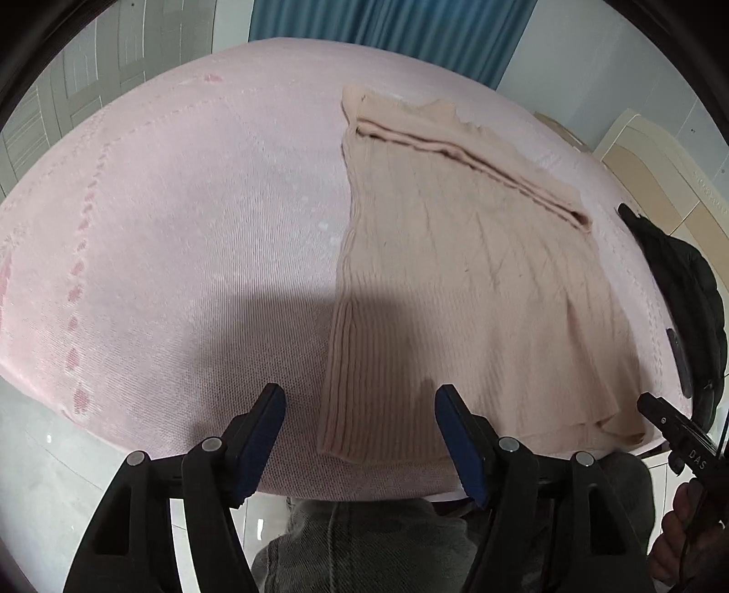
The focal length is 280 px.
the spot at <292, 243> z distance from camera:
17.7 cm
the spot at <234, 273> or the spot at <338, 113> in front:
the spot at <234, 273>
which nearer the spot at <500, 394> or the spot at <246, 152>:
the spot at <500, 394>
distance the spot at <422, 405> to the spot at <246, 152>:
26.7 cm
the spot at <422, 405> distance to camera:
13.9 cm
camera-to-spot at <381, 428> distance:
13.1 cm
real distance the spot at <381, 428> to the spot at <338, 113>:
38.5 cm
